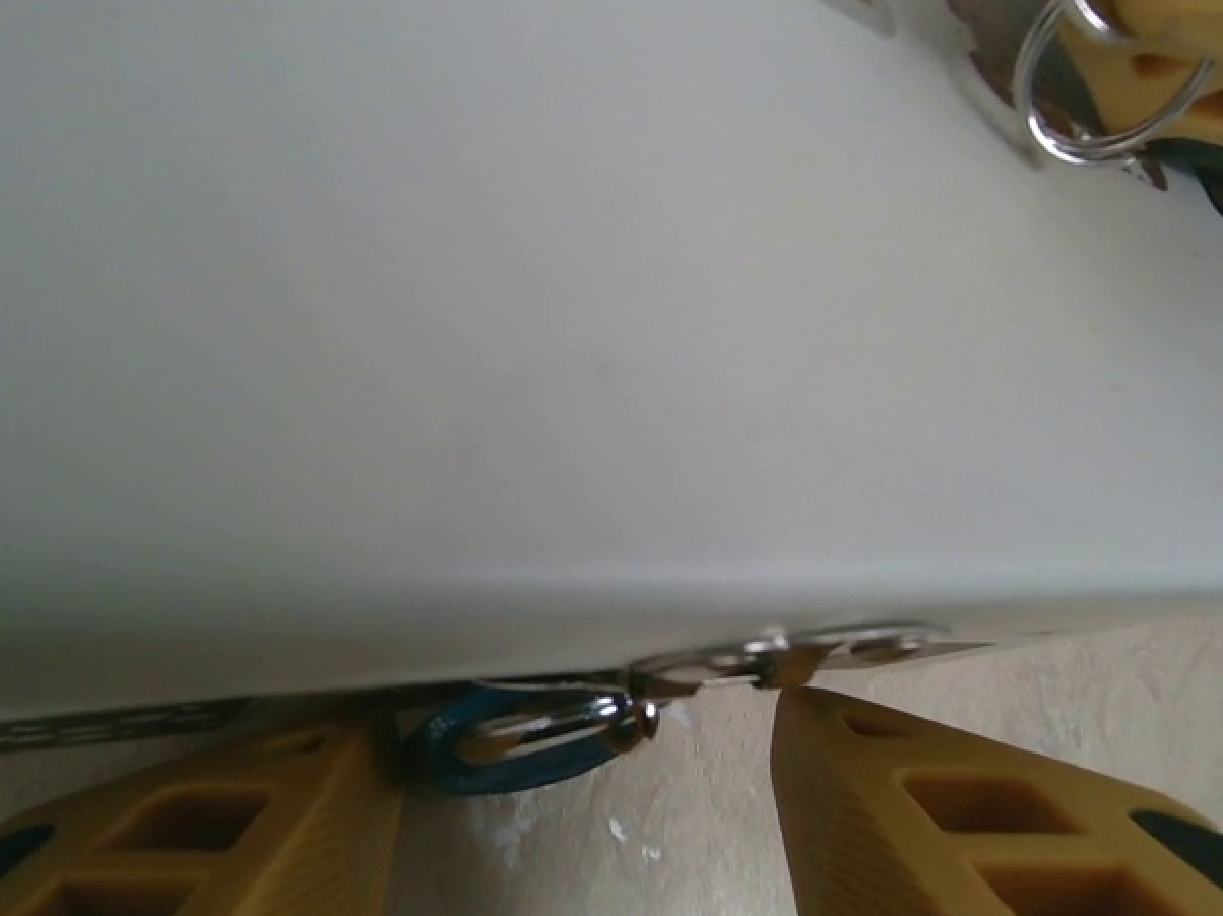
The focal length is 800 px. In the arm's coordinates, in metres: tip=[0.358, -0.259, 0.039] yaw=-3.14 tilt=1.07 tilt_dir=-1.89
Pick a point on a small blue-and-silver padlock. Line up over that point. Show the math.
Small blue-and-silver padlock: at (521, 736)
Where the gripper would land: (579, 726)
Offset right in the picture ≈ -0.008 m
Offset up in the picture ≈ -0.003 m
Picture right, in the arm's axes = (cos(yaw), sin(yaw)) = (cos(-3.14), sin(-3.14)) = (-1.000, -0.002)
Picture up, in the arm's axes = (-sin(yaw), cos(yaw)) = (0.002, -1.000)
Move = offset right × picture right + offset up × picture up = -0.008 × (-1.000, -0.002) + (-0.003) × (0.002, -1.000) = (0.008, 0.003) m
Target = tip + move = (0.358, -0.259) + (0.008, 0.003) = (0.366, -0.256) m
Length of the move = √(0.008² + 0.003²) = 0.009 m
Lined up before moving (within 0.02 m)? 0.009 < 0.02, so yes
